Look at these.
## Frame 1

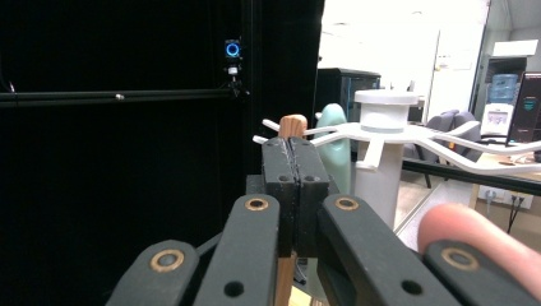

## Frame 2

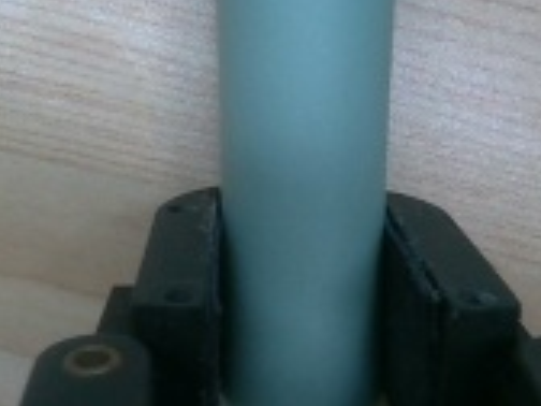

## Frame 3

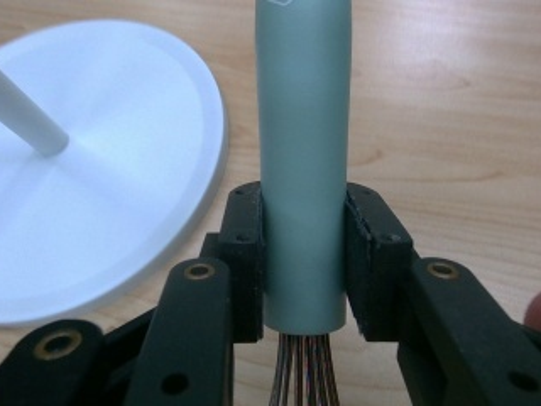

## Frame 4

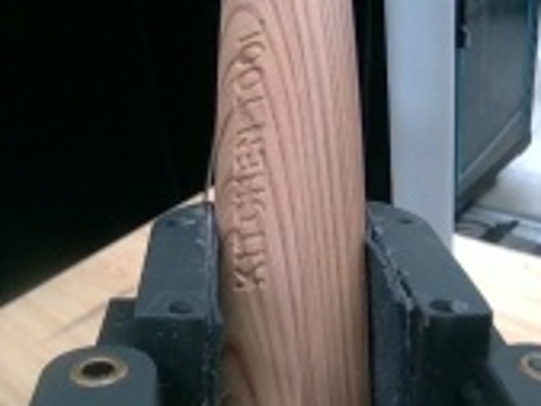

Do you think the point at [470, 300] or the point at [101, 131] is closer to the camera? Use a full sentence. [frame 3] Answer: Of the point at [470, 300] and the point at [101, 131], the camera is closer to the point at [470, 300].
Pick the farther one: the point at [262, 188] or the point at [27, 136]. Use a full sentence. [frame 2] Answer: Between the point at [262, 188] and the point at [27, 136], the object deeper in the scene is the point at [27, 136].
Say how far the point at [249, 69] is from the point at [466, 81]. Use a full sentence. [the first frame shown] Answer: The 3D distance between the point at [249, 69] and the point at [466, 81] comes to 3.71 m.
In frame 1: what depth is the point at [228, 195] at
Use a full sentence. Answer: The picture puts the point at [228, 195] at a depth of 1.47 m.
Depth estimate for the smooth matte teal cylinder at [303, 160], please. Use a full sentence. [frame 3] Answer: The camera is separated from the smooth matte teal cylinder at [303, 160] by 0.08 m.
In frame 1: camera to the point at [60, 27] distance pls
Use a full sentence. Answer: Along the camera's viewing axis, the point at [60, 27] is 0.83 m out.
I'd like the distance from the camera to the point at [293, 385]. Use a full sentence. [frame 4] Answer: The point at [293, 385] appears at a camera distance of 0.09 m.
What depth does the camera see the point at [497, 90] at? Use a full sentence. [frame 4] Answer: Relative to the camera, the point at [497, 90] sits at a depth of 1.97 m.
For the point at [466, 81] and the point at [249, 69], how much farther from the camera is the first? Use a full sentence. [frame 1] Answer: Behind the point at [249, 69], at a greater camera distance, sits the point at [466, 81], by 2.40 m.
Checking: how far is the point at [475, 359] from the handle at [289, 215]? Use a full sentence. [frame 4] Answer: distance from the point at [475, 359] to the handle at [289, 215] is roughly 0.03 m
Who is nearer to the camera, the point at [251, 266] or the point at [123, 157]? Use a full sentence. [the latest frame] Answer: For the point at [251, 266] versus the point at [123, 157], closer to the camera is the point at [251, 266].
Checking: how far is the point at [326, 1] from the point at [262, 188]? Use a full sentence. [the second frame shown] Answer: The direct distance between the point at [326, 1] and the point at [262, 188] works out to 0.02 m.
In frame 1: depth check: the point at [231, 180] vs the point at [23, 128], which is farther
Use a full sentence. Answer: In terms of distance to the camera, between the point at [231, 180] and the point at [23, 128] the larger belongs to the point at [231, 180].
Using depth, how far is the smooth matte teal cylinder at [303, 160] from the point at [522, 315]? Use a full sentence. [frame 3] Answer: Taking depth into account, the smooth matte teal cylinder at [303, 160] and the point at [522, 315] are 0.15 m apart.
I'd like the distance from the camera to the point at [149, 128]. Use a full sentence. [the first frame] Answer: The point at [149, 128] lies at roughly 1.08 m from the camera.
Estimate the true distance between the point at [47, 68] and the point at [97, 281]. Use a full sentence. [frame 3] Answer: The point at [47, 68] and the point at [97, 281] sit about 0.16 m from each other.
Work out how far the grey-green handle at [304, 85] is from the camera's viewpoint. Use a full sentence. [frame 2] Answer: The distance from the camera to the grey-green handle at [304, 85] is 0.08 m.
